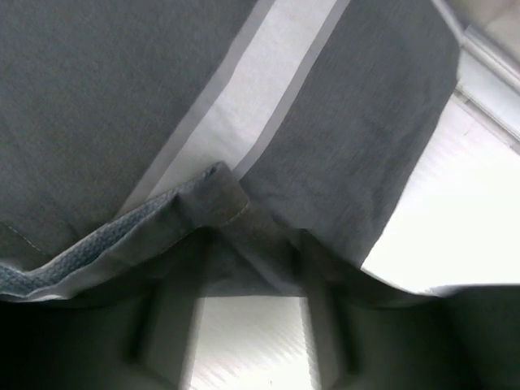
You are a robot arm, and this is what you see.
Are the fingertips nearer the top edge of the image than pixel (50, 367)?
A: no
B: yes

B: yes

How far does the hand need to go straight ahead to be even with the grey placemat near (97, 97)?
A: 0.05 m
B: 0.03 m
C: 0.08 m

A: 0.05 m

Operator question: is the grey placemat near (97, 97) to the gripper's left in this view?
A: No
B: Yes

B: Yes

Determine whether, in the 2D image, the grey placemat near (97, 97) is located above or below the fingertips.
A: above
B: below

A: above

